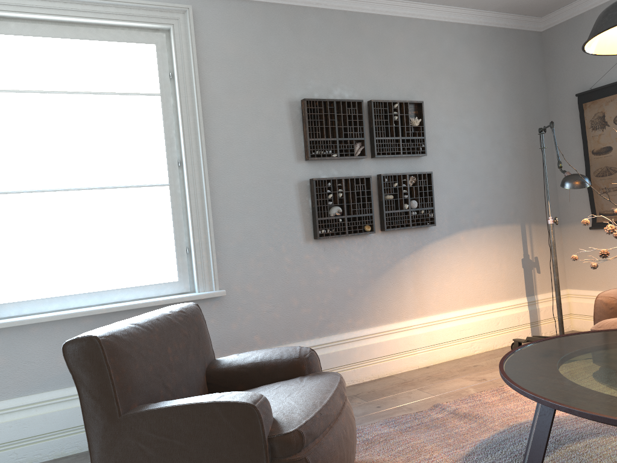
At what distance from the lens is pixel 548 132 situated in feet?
15.5

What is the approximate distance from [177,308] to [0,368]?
1135mm

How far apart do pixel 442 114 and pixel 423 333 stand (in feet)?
5.62

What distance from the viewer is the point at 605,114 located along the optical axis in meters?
4.24

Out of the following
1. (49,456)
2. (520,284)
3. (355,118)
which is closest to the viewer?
(49,456)

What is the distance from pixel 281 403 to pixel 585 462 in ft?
4.30

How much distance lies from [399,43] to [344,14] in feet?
1.61

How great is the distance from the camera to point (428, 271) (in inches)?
161

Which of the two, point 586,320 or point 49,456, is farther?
point 586,320

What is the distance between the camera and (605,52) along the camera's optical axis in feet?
6.89

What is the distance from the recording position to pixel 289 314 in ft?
11.7

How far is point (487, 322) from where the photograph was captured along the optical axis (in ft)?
14.0

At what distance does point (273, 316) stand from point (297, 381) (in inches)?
47.8

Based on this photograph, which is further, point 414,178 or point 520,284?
point 520,284

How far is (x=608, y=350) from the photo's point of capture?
2168 mm

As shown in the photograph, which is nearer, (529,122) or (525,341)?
(525,341)

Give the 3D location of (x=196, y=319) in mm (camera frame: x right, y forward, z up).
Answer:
(-532, 2545, -437)

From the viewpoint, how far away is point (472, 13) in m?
4.33

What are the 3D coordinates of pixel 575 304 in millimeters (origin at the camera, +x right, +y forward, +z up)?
(2313, 4635, -665)

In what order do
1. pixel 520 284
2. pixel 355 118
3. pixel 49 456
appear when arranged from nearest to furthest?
pixel 49 456 → pixel 355 118 → pixel 520 284

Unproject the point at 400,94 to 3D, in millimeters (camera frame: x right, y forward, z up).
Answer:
(696, 4046, 1007)

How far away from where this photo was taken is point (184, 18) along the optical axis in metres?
3.33

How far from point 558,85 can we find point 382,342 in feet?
9.05
